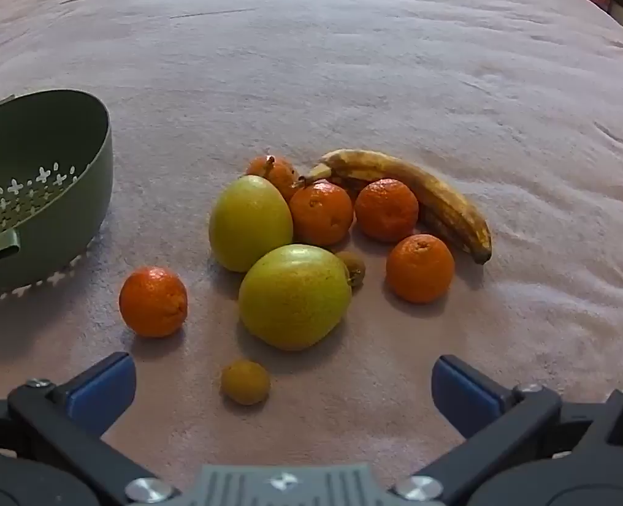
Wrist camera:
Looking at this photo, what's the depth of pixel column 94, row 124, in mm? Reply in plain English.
Pixel column 94, row 124 appears at a camera distance of 346 millimeters.
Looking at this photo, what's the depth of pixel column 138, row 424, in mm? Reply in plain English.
Pixel column 138, row 424 appears at a camera distance of 248 millimeters.
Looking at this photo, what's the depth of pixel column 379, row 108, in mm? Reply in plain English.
Pixel column 379, row 108 appears at a camera distance of 480 millimeters.
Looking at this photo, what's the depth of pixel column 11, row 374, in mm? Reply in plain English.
Pixel column 11, row 374 appears at a camera distance of 259 millimeters.
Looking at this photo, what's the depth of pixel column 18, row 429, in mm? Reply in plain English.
Pixel column 18, row 429 appears at a camera distance of 75 millimeters.
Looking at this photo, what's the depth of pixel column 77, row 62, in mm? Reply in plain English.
Pixel column 77, row 62 appears at a camera distance of 580 millimeters.
